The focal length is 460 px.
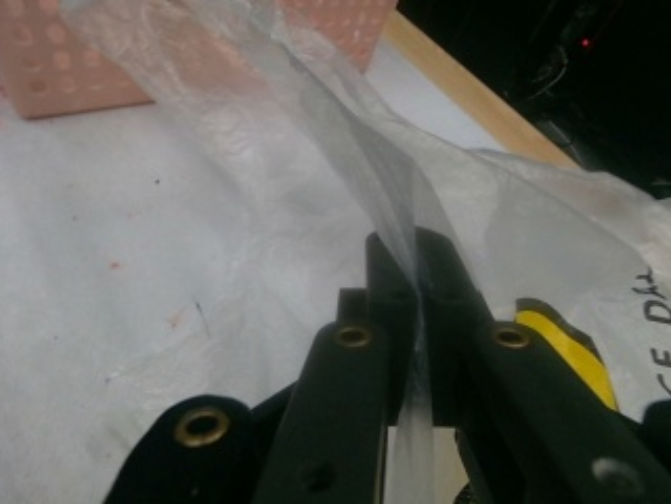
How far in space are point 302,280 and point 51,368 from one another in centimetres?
11.9

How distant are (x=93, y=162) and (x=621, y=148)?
179.0cm

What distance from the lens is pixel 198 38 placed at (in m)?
0.293

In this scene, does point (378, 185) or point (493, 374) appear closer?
point (493, 374)

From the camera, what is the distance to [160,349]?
21.1 centimetres

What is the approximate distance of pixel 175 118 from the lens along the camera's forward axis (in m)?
0.311

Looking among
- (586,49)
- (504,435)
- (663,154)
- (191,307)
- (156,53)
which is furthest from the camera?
(586,49)

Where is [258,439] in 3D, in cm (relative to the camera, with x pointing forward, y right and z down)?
(6.3, -1.0, 2.6)

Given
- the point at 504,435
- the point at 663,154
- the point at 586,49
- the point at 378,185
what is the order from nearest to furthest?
the point at 504,435 → the point at 378,185 → the point at 663,154 → the point at 586,49

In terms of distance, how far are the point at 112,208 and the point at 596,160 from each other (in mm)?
1831

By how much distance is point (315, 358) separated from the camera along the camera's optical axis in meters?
0.069

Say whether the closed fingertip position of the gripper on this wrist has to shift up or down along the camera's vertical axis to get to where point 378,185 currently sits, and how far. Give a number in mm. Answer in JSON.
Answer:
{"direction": "up", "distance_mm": 25}

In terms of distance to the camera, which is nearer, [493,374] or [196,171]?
[493,374]

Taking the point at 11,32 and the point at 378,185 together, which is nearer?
the point at 378,185

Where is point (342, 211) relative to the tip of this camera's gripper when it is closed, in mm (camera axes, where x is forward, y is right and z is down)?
(175, -12, -32)

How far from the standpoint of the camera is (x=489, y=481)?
67mm

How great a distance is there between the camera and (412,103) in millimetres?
394

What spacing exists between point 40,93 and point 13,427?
0.620ft

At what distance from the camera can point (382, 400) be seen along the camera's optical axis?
6.0 cm

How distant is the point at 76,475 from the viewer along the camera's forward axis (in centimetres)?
17.5

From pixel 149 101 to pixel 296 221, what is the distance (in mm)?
135

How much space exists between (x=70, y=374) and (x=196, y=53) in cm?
20.5

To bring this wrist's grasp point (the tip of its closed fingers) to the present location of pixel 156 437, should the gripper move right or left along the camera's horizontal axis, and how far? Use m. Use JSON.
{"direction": "left", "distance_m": 0.039}

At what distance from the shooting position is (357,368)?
0.215ft

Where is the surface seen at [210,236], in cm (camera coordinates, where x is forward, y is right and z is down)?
(25.7, -6.8, -0.9)

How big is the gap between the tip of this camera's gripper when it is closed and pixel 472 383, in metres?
0.041

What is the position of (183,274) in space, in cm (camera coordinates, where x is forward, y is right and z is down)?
(23.8, -7.7, 1.1)
